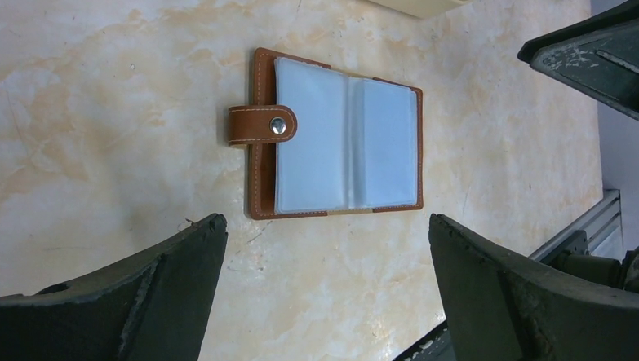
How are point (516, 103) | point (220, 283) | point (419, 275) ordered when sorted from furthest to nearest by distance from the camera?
point (516, 103) > point (419, 275) > point (220, 283)

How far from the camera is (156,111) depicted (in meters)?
0.18

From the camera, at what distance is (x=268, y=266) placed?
0.22m

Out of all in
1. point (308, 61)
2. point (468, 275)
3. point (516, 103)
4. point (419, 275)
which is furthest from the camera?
point (516, 103)

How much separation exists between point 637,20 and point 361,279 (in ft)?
0.79

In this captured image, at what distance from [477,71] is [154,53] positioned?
315 mm

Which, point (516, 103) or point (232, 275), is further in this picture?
point (516, 103)

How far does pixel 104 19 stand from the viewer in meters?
0.17

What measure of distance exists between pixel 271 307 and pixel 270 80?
0.14 metres

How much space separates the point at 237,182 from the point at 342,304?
0.398 ft

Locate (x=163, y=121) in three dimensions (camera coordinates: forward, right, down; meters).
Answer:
(0.185, -0.081, -0.031)

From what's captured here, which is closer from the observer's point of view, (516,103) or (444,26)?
(444,26)

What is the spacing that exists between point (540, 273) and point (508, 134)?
0.37m

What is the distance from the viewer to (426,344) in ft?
1.04

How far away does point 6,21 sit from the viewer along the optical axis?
149 mm

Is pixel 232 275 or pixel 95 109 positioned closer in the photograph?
pixel 95 109

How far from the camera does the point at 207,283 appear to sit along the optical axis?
0.416ft

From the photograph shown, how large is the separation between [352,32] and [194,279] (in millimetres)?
215

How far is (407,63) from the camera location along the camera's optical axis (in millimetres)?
299

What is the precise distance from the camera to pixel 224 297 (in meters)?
0.21

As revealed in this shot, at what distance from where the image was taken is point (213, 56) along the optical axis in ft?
0.66

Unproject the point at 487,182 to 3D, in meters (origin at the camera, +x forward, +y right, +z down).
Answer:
(0.380, 0.184, 0.003)

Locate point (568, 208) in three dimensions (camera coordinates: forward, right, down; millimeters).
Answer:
(523, 378, 42)
